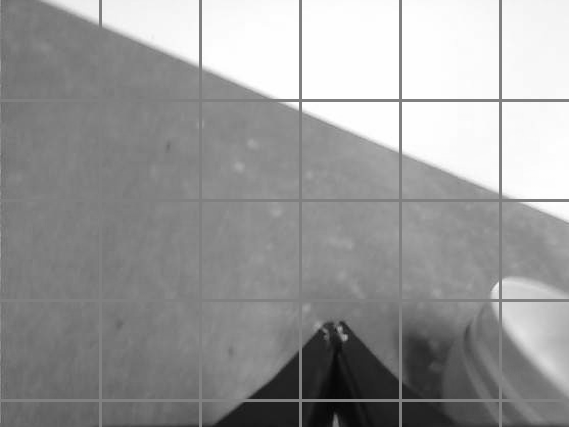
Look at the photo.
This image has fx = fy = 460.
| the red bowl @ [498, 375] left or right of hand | Right |
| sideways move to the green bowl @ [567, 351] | 19.6 cm to the right |
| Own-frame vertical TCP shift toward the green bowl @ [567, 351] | Down |
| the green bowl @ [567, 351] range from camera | 39.3 cm |
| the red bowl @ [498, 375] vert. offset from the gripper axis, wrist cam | 10.0 cm down |
